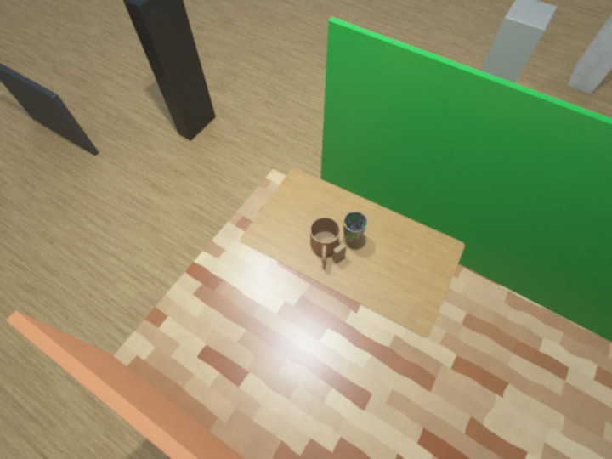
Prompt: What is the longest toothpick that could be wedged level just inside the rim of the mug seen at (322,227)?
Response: 7.8cm

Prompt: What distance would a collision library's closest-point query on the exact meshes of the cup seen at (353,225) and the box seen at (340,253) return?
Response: 2.7cm

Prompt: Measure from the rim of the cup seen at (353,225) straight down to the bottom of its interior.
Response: 8.7cm

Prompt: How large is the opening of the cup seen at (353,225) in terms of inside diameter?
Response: 6.1cm

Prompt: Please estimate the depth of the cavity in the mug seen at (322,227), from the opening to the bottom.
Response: 7.3cm

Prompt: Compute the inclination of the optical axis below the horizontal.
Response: 60°

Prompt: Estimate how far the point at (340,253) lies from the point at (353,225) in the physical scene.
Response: 10.6cm

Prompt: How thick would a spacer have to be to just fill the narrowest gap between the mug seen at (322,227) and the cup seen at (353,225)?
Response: 1.1cm

